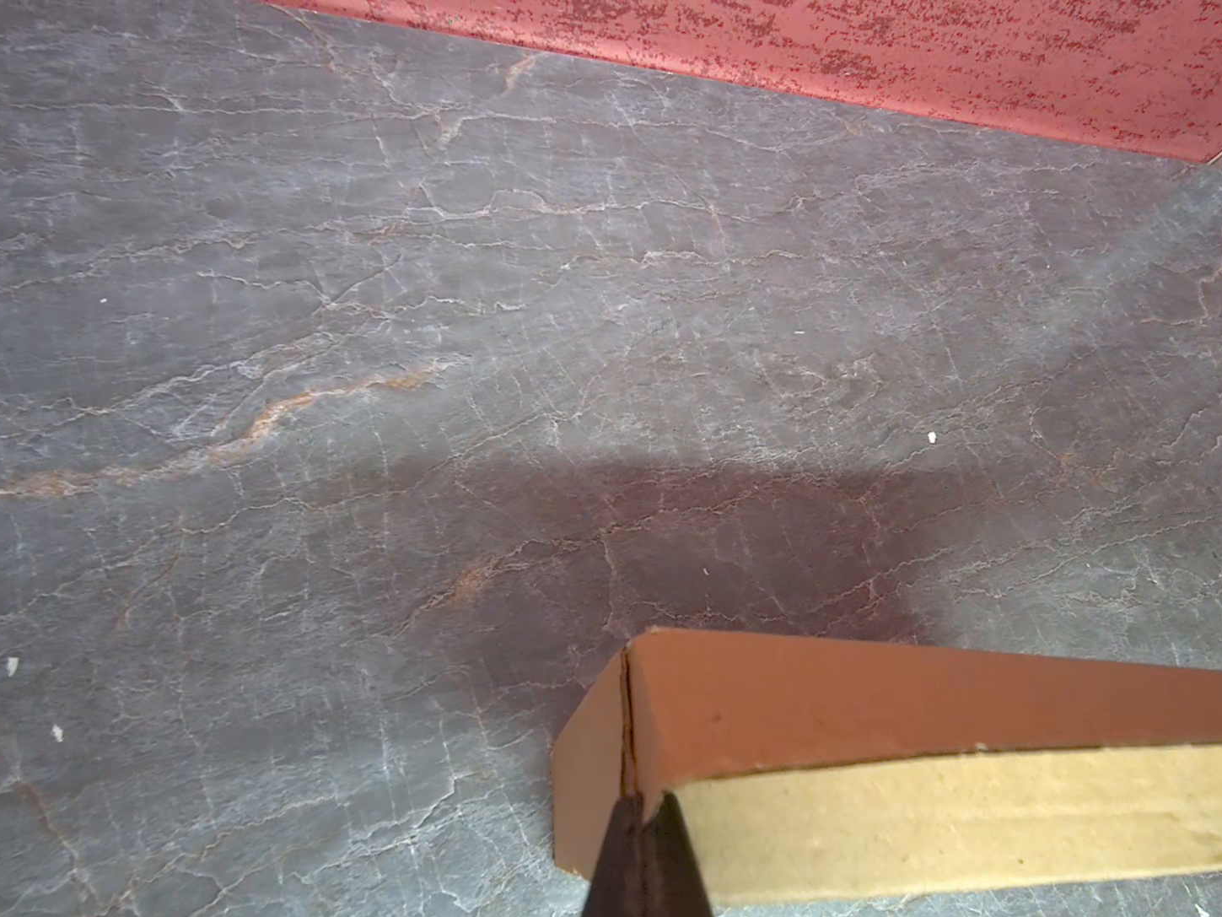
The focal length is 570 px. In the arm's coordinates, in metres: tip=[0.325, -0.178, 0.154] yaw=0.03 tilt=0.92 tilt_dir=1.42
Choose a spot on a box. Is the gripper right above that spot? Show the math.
Box: pixel (862, 768)
Going straight down, the gripper lands at: (555, 806)
Gap right in the picture ~ 0.037 m
Gap up in the picture ~ 0.008 m
Picture right, in the arm's axes = (cos(yaw), sin(yaw)) = (cos(0.03), sin(0.03)) = (1.000, 0.030)
Picture up, in the arm's axes = (-sin(yaw), cos(yaw)) = (-0.030, 1.000)
Move = gap right * picture right + gap up * picture up = 0.037 * (1.000, 0.030) + 0.008 * (-0.030, 1.000) = (0.037, 0.009) m
New position = tip + move = (0.325, -0.178) + (0.037, 0.009) = (0.362, -0.169) m
Length of the move = sqrt(0.037**2 + 0.009**2) = 0.038 m
Lined up (within 0.02 m)? 0.038 >= 0.02, so no
